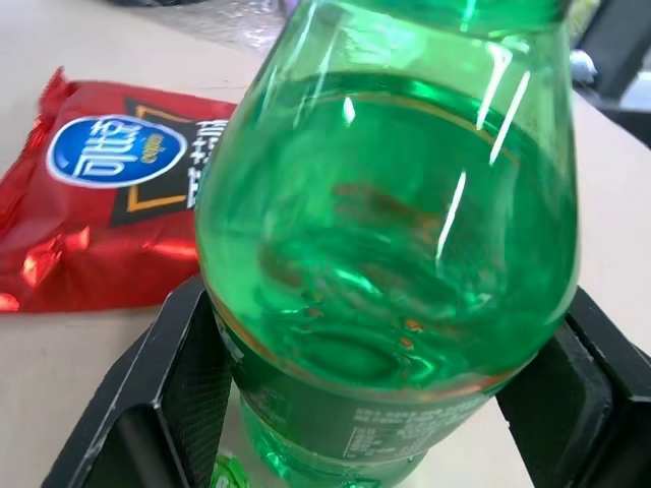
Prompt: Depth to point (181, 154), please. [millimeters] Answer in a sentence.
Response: Its depth is about 160 millimeters.

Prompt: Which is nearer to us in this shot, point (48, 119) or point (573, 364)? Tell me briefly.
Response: point (573, 364)

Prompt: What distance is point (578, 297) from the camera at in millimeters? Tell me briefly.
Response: 71 millimeters or so.

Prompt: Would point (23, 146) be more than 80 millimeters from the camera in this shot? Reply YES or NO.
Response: YES

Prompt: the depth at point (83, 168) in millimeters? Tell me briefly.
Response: 145 millimeters or so.

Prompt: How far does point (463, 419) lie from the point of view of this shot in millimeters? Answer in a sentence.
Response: Its depth is about 65 millimeters.

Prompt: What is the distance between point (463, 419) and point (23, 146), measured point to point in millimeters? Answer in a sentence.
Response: They're about 209 millimeters apart.

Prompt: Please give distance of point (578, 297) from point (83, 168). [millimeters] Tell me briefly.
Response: 156 millimeters or so.

